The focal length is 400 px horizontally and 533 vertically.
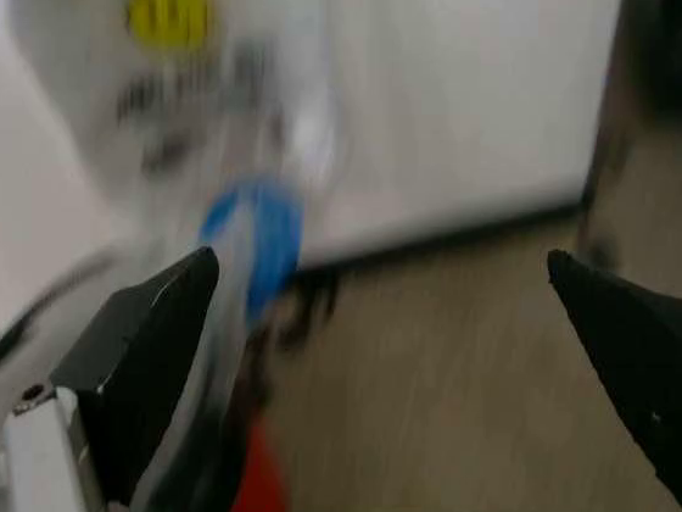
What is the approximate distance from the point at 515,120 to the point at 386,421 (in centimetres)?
35.0

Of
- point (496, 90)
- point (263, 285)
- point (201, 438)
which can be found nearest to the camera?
point (201, 438)

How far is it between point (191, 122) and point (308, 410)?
0.324 metres

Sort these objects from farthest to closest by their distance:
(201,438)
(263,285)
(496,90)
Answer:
(496,90)
(263,285)
(201,438)

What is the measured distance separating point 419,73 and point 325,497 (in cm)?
41.0

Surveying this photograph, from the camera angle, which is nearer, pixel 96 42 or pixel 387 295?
pixel 96 42

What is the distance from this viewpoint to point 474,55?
489 mm

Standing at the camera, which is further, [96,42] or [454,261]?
[454,261]

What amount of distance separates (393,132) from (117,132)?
34.5 centimetres

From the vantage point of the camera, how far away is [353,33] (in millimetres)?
468

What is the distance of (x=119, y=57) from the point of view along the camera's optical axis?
0.441m

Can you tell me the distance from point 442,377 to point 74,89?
0.506 metres

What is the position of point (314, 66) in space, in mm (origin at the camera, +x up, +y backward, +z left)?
(148, -412, 27)

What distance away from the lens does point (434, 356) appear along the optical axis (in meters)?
0.557

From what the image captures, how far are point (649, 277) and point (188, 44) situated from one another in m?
0.643

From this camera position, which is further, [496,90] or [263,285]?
[496,90]

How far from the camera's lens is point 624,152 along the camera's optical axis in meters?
0.697

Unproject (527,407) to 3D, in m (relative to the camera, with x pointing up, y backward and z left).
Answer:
(-0.140, -0.485, -0.230)

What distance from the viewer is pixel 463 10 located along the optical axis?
0.462m

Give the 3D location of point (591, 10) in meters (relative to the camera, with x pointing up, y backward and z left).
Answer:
(0.221, -0.470, -0.301)

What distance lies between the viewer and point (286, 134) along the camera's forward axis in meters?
0.466

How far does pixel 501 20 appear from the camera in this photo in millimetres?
469

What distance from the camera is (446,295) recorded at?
0.611 m
